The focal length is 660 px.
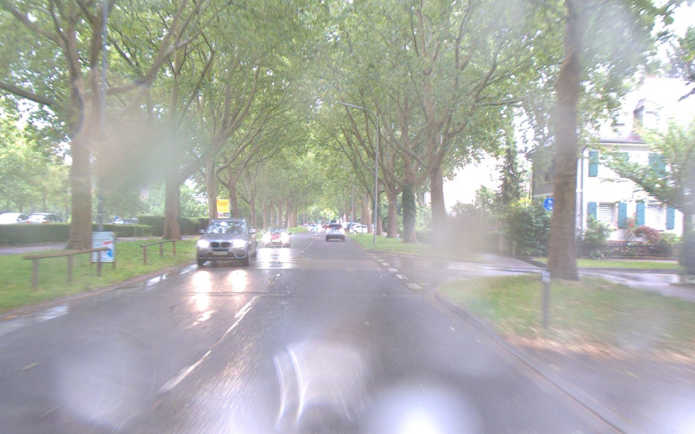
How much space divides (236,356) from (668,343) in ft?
17.2

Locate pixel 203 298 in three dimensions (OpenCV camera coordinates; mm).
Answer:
(-2833, 1532, 13101)

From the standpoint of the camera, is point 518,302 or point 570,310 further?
point 518,302

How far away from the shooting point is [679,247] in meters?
21.3

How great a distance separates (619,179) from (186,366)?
31.8 m

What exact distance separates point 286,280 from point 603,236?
2524 centimetres

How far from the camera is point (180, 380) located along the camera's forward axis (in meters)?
6.36

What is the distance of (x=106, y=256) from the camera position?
19.5m

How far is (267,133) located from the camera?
59.4m

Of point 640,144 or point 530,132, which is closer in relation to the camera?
point 530,132

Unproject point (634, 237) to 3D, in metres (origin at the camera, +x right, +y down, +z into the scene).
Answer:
(17.68, 1.21, 40.72)

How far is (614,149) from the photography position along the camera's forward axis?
3431cm

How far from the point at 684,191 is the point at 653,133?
3.38 meters

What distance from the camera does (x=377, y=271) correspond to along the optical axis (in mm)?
20691

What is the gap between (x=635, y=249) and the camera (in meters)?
39.0

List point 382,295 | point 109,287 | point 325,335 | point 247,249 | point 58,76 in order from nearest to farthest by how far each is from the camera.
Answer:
point 325,335 < point 382,295 < point 109,287 < point 247,249 < point 58,76

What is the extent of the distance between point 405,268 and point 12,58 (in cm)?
2175

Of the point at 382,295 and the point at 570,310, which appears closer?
the point at 570,310

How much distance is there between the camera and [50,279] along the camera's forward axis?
15.7 metres

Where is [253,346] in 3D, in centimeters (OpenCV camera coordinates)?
(-114, 151, 810)

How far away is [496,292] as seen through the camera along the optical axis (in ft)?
42.7

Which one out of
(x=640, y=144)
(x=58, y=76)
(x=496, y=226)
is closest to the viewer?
(x=58, y=76)

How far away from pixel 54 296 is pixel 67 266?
5.39 meters
